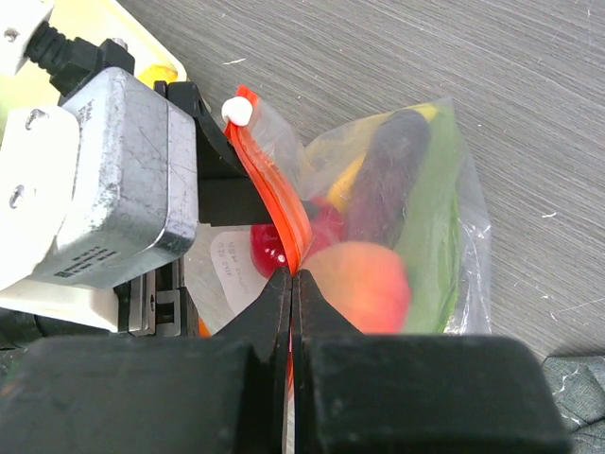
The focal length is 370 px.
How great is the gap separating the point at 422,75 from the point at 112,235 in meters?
0.356

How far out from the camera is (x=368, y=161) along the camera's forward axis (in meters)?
0.355

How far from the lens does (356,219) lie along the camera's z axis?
1.130 feet

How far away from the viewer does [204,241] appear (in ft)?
1.256

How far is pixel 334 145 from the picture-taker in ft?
1.202

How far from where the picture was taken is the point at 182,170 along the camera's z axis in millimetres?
93

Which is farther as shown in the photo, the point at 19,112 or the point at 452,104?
the point at 452,104

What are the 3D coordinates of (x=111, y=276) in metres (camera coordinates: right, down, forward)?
(-0.052, 0.013, 0.104)

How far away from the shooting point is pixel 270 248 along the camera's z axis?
0.271 metres

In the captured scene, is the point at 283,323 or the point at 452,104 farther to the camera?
the point at 452,104

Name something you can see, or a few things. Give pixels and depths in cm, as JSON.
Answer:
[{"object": "zip-top bag", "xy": [454, 236], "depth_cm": 33.5}, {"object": "zipper", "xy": [269, 180], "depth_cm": 15.5}]

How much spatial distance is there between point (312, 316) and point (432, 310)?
0.880 feet

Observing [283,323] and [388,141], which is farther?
[388,141]

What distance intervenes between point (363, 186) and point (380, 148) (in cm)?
4.1

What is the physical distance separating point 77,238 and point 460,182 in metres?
0.332

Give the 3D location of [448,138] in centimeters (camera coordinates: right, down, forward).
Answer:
(14.2, -8.7, 34.7)

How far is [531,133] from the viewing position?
0.336 m

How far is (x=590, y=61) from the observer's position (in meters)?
0.332
